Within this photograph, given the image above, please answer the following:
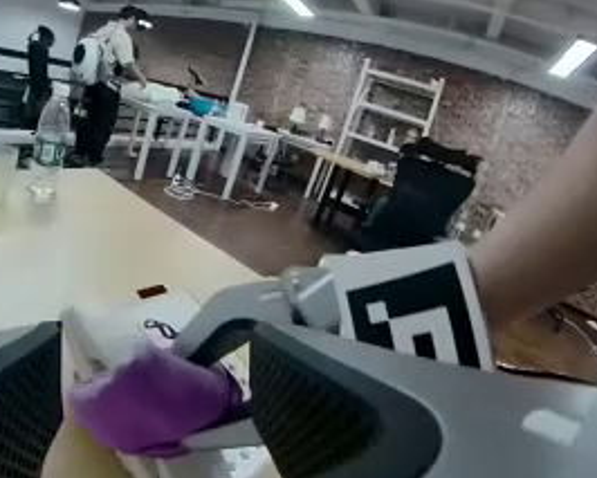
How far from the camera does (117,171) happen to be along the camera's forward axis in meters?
2.923

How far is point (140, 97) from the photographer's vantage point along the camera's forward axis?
295.0 centimetres

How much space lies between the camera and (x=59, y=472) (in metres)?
0.202

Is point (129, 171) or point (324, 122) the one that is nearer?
point (129, 171)

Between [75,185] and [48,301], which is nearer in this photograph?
[48,301]

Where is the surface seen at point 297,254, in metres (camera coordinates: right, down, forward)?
(-0.007, 0.132, 3.014)

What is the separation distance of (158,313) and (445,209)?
272.6 centimetres

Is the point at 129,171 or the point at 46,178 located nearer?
the point at 46,178

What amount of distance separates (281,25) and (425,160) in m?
3.715

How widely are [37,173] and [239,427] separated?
23.79 inches

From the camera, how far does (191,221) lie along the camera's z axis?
273.2cm

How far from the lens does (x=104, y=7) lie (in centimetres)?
417.4

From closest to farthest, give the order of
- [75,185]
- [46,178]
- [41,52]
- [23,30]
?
[46,178] < [75,185] < [41,52] < [23,30]

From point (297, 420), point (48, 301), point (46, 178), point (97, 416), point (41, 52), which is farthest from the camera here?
point (41, 52)

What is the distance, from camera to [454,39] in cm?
436.3

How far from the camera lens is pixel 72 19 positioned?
13.092 feet

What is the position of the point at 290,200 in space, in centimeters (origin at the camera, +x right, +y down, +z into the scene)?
(-8.9, -48.2, 447.9)

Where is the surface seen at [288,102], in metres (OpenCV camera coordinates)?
(-0.064, -2.124, 5.223)

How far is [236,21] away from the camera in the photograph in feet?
16.191

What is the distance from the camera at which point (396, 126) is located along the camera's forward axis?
16.035ft

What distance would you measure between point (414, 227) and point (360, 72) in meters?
3.106

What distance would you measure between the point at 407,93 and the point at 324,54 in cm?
134.5

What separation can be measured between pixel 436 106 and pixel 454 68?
624 millimetres
